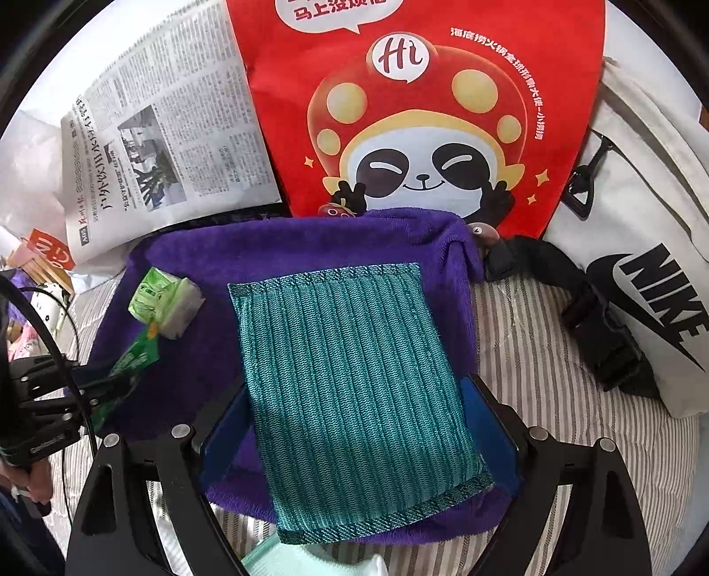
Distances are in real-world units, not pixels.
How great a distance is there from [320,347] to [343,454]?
0.044 metres

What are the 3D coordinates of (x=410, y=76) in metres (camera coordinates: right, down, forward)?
(0.029, -0.130, 0.116)

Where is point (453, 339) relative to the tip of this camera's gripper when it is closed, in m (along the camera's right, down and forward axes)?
(0.055, -0.014, 0.025)

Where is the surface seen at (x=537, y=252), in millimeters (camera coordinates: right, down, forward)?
(148, -41, 190)

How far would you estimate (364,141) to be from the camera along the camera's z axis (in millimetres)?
157

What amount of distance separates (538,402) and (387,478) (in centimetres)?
12.9

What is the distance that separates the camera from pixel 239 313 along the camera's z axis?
110 millimetres

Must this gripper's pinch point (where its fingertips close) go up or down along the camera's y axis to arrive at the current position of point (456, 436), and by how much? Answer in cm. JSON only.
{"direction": "down", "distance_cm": 1.8}

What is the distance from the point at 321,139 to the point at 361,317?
0.422 ft

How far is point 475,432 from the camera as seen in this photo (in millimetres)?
90

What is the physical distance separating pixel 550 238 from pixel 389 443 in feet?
0.673

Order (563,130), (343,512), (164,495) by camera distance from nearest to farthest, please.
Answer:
1. (164,495)
2. (343,512)
3. (563,130)

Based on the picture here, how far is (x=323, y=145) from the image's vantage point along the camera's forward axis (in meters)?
0.166

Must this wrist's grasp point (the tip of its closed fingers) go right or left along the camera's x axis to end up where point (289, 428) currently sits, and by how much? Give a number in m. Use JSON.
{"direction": "left", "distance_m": 0.028}

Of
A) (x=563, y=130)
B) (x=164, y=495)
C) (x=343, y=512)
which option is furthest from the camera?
(x=563, y=130)

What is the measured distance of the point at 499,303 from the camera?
0.193 m

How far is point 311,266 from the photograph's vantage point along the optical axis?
0.714 ft

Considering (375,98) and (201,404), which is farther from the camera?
(201,404)

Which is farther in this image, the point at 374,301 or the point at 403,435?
the point at 374,301

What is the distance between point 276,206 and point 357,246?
8.2 cm

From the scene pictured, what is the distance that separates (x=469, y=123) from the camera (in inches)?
5.17

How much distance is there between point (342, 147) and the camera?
6.47 inches

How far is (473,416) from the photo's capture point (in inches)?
3.68

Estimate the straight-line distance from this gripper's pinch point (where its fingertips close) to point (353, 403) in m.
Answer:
0.030

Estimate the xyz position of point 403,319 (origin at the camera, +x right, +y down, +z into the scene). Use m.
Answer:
(0.019, 0.008, 0.119)

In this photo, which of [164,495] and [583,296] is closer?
[164,495]

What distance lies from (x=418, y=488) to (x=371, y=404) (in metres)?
0.041
